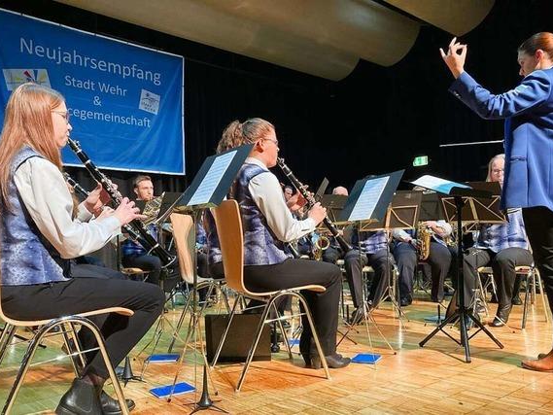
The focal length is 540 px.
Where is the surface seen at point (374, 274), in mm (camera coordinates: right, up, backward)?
(916, -626, -4984)

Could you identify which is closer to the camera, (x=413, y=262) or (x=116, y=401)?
(x=116, y=401)

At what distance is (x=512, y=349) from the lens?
129 inches

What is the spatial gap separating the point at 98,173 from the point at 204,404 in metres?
1.33

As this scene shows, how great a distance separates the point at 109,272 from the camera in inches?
119

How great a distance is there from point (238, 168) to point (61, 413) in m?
1.11

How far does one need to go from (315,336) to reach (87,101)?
521 centimetres

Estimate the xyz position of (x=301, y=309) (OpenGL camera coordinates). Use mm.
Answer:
(151, -609, -3195)

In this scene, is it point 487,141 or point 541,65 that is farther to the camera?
point 487,141

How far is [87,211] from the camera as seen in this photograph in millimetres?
2695

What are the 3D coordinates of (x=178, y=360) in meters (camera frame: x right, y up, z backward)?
(-0.60, -0.94, -3.30)

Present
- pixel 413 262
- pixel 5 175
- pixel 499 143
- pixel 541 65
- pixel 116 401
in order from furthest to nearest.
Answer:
pixel 499 143
pixel 413 262
pixel 541 65
pixel 116 401
pixel 5 175

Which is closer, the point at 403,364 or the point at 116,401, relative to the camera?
the point at 116,401

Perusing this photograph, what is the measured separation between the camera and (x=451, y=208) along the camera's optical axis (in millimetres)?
4103

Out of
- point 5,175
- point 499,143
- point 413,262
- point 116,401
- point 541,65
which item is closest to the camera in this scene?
point 5,175

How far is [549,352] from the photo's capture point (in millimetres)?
2871

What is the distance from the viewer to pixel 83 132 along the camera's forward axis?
21.8ft

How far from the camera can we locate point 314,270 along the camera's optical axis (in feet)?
8.95

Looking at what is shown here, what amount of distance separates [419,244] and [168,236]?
2756mm

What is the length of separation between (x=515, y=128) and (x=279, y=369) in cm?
180

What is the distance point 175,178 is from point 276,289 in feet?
18.0

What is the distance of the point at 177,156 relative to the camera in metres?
7.72

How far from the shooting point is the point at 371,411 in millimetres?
2198
